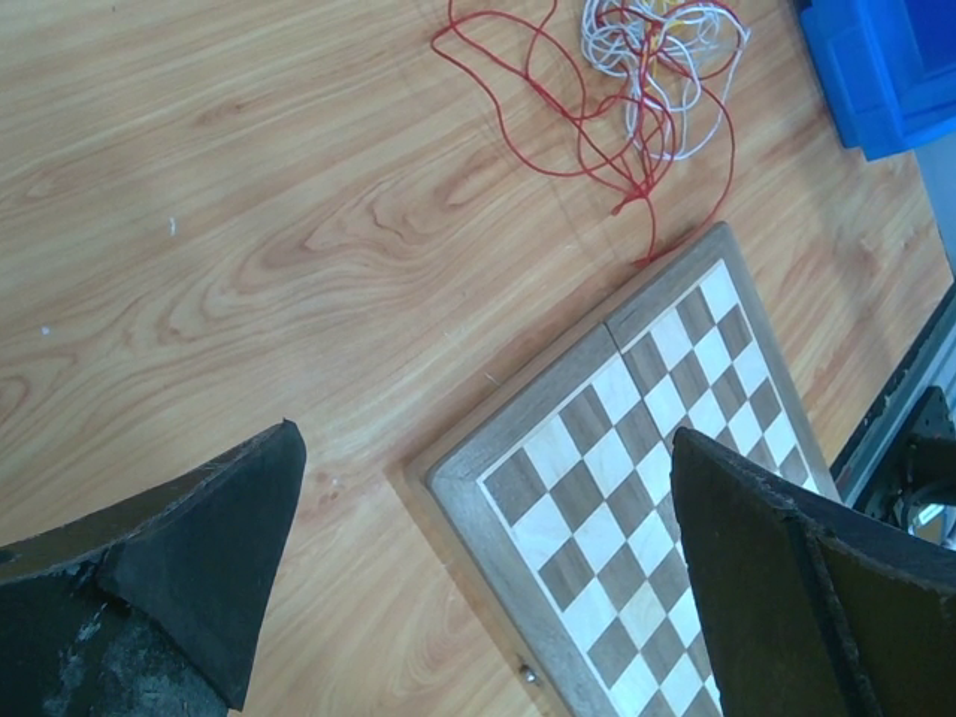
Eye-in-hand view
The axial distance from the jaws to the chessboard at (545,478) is 9.2 centimeters.
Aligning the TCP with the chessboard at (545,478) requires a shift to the right.
